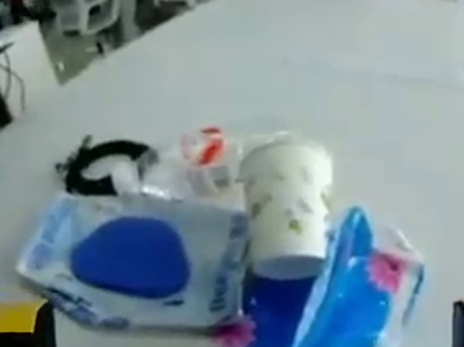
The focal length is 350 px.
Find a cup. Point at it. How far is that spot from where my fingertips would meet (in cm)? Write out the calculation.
Where the fingertips would meet: pixel (279, 297), depth ≈ 12.8 cm
Cup: pixel (285, 176), depth ≈ 22.5 cm
Forward = object depth − fingertip depth = 22.5 − 12.8 = 9.7 cm
Right of the fingertips ≈ 1.1 cm
Down from the fingertips ≈ -4.1 cm
Straight-line distance = √(forward² + right² + down²) = √(9.7² + 1.1² + (-4.1)²) = 10.6 cm
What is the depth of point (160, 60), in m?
0.659
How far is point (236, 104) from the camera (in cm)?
46.3
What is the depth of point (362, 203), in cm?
29.3
